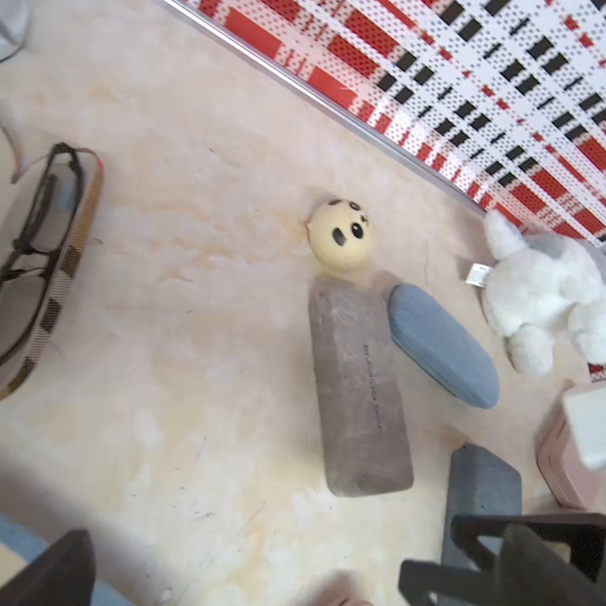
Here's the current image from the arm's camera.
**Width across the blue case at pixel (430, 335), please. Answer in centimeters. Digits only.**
6.0

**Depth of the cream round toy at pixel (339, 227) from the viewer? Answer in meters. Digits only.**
0.384

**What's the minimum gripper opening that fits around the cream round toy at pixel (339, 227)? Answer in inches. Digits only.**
2.3

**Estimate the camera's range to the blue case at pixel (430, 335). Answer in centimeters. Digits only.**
40.9

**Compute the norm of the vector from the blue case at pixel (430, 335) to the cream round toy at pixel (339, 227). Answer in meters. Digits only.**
0.134

